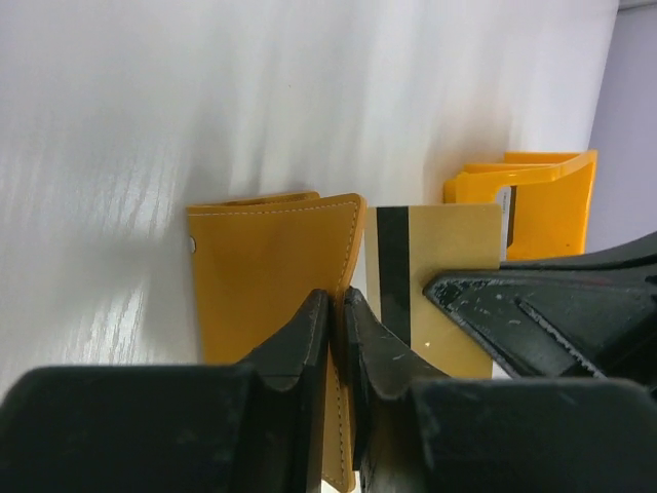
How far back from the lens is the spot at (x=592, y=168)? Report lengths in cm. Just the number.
37.1

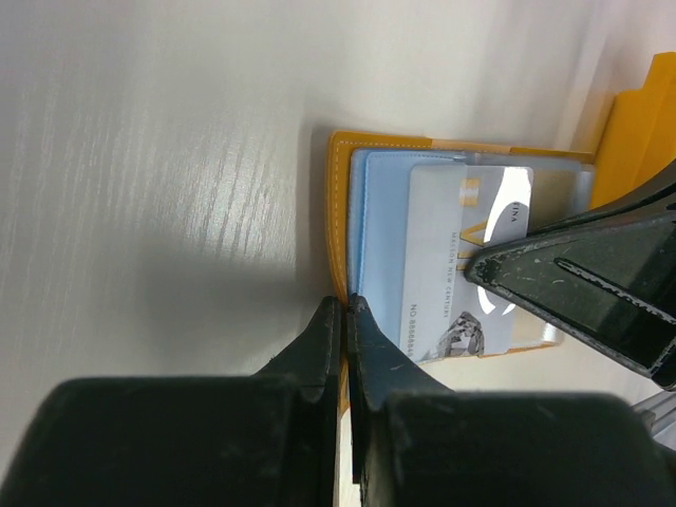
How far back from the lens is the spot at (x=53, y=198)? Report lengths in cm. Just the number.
9.4

